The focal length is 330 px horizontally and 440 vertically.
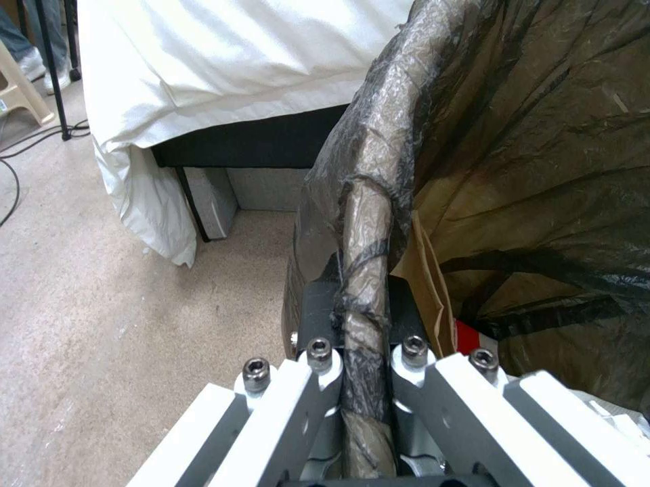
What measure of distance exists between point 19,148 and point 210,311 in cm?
120.0

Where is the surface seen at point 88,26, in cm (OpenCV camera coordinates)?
(-36.9, -26.2, 51.7)

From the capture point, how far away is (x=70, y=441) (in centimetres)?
59.2

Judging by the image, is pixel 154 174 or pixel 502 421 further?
pixel 154 174

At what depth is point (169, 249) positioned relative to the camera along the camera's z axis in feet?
2.43

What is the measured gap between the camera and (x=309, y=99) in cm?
50.6

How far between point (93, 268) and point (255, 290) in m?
0.46

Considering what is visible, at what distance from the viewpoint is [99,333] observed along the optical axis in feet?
2.37

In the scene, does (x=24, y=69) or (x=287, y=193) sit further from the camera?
(x=24, y=69)

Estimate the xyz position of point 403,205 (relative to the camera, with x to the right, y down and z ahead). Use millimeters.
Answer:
(28, -11, 115)

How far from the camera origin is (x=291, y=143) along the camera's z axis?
604mm

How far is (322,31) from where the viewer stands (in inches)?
17.04

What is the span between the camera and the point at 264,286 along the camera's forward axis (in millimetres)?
736

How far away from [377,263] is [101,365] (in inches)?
29.85

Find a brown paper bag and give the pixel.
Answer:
(425, 270)

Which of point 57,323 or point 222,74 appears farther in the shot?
point 57,323

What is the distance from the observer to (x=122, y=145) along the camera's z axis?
544mm

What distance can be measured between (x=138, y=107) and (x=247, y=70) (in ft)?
0.63
